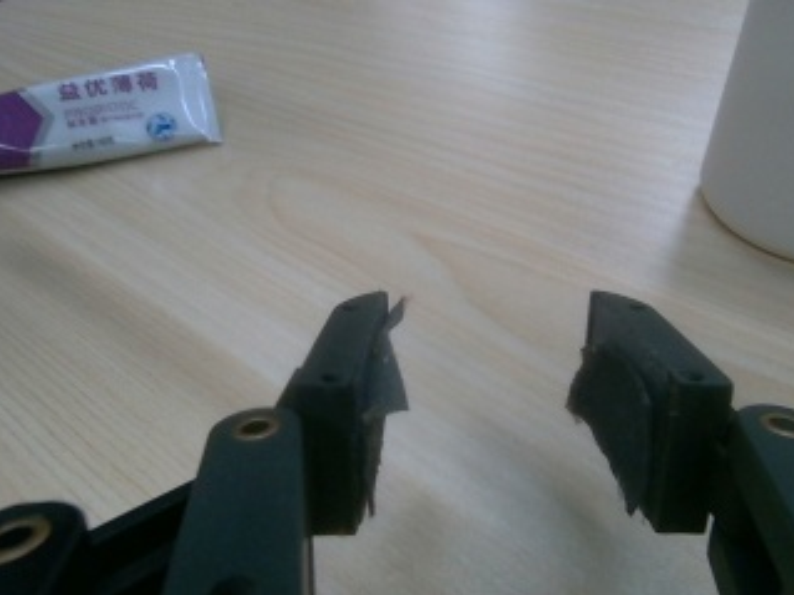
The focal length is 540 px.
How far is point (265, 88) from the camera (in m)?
0.272
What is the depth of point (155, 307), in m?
0.171
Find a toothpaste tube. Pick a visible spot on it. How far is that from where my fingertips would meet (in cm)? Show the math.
Where the fingertips would meet: at (483, 331), depth ≈ 11.2 cm
Toothpaste tube: at (135, 110), depth ≈ 22.9 cm
Ahead = object depth − fingertip depth = 22.9 − 11.2 = 11.7 cm
Right of the fingertips ≈ -13.9 cm
Down from the fingertips ≈ -8.7 cm
Distance = √(ahead² + right² + down²) = √(11.7² + (-13.9)² + (-8.7)²) = 20.1 cm
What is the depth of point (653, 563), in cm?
11.0
